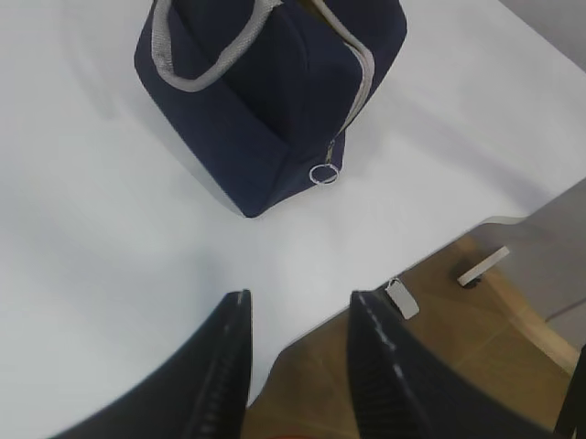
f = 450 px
Input: Find the real distance, not the image one, between pixel (465, 358) and pixel (405, 422). (Unit: inches) Round it. Leave out the unit.
Output: 56
Input: Find the real distance, not the image one, between pixel (503, 358) and pixel (449, 404). (Unit: inches) Round it. Leave out the unit.
Output: 59
Input: Find the real distance, not the image one, between pixel (418, 105) and pixel (176, 225). (Unit: inches) Round it. Leave out the unit.
Output: 16
Input: What distance separates pixel (465, 358) from the camera? (Unit: inches) Round it. Leave out the unit.
Output: 53
Input: Under 6 inches from the camera, pixel (334, 45)?
Output: No.
Input: I need to know if pixel (503, 358) is closer than 30 inches to the camera.
Output: No.
Input: Can you tell how far pixel (405, 422) is from the camera? (Unit: inches) Round it. Leave out the unit.
Output: 3
Input: At what distance from the camera does pixel (449, 404) appear? (Unit: inches) Round it. Leave out the unit.
Output: 3
